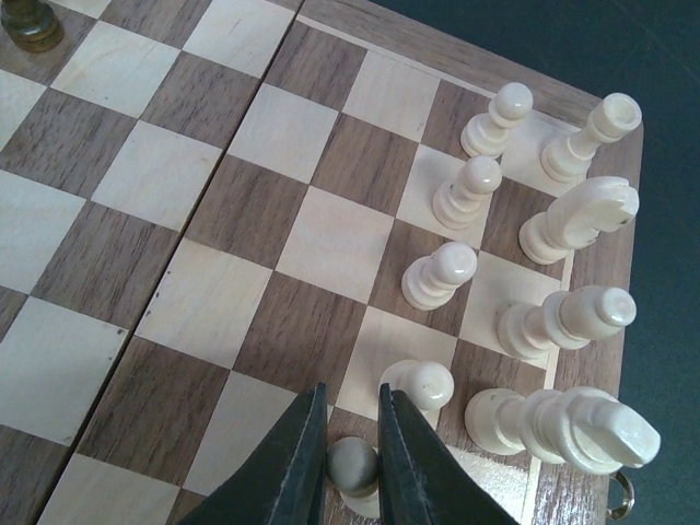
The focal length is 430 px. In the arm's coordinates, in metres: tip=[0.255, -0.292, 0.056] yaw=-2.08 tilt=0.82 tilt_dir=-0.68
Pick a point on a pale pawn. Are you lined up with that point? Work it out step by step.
Pale pawn: at (457, 199)
Where the gripper would land if it went straight down: (340, 415)
Gap right in the picture ~ 0.033 m
Gap up in the picture ~ 0.062 m
Picture right, in the arm's axes = (cos(yaw), sin(yaw)) = (cos(-2.08), sin(-2.08)) = (-0.487, -0.873)
Picture up, in the arm's axes = (-sin(yaw), cos(yaw)) = (0.873, -0.487)
Move = gap right * picture right + gap up * picture up = 0.033 * (-0.487, -0.873) + 0.062 * (0.873, -0.487) = (0.038, -0.059) m
New position = tip + move = (0.255, -0.292) + (0.038, -0.059) = (0.293, -0.351) m
Length of the move = sqrt(0.038**2 + (-0.059)**2) = 0.070 m
Lined up (within 0.02 m)? 0.070 >= 0.02, so no
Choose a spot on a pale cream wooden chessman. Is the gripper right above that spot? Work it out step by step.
Pale cream wooden chessman: at (580, 427)
Where the gripper would land if it went straight down: (340, 415)
Gap right in the picture ~ 0.039 m
Gap up in the picture ~ -0.002 m
Picture right, in the arm's axes = (cos(yaw), sin(yaw)) = (cos(-2.08), sin(-2.08)) = (-0.487, -0.873)
Picture up, in the arm's axes = (-sin(yaw), cos(yaw)) = (0.873, -0.487)
Move = gap right * picture right + gap up * picture up = 0.039 * (-0.487, -0.873) + (-0.002) * (0.873, -0.487) = (-0.021, -0.033) m
New position = tip + move = (0.255, -0.292) + (-0.021, -0.033) = (0.234, -0.325) m
Length of the move = sqrt((-0.021)**2 + (-0.033)**2) = 0.039 m
Lined up (within 0.02 m)? 0.039 >= 0.02, so no
